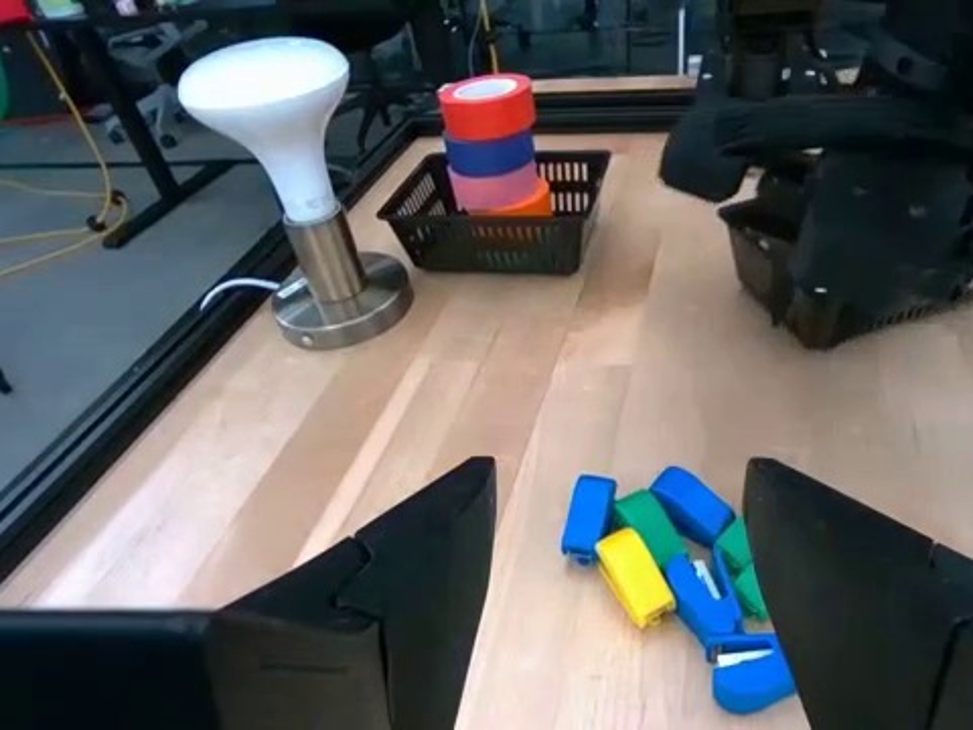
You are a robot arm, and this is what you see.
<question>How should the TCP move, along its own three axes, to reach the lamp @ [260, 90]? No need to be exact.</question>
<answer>left: 172 millimetres, up: 78 millimetres, forward: 288 millimetres</answer>
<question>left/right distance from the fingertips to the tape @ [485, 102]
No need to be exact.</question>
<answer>left: 57 millimetres</answer>
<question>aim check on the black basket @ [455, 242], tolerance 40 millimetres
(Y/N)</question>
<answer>N</answer>
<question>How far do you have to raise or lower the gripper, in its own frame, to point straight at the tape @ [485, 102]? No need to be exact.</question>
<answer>up: 75 millimetres</answer>
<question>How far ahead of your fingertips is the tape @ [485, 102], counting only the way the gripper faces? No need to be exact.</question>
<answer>357 millimetres</answer>
